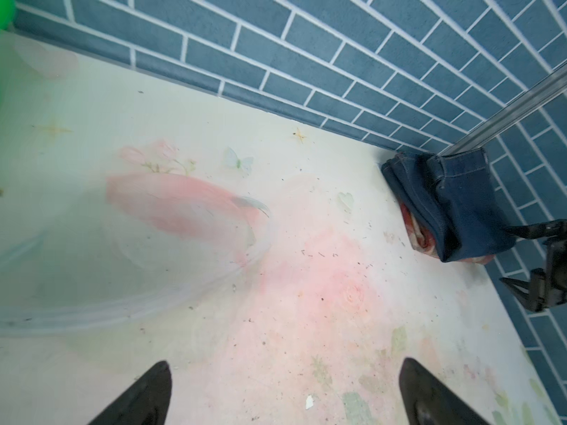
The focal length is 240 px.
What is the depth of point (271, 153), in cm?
37.4
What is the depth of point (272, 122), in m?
0.406
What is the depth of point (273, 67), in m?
0.379
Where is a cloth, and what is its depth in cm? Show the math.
Position in the image: (442, 188)
Opposite edges: (430, 153), (466, 258)
Span in pixels = sqrt((466 - 430)**2 + (258 - 153)**2) = 111 px
Actual span ~ 19.3 cm
Distance from the camera = focal length * actual span / span in pixels = 240 * 19.3 / 111 = 41.7 cm
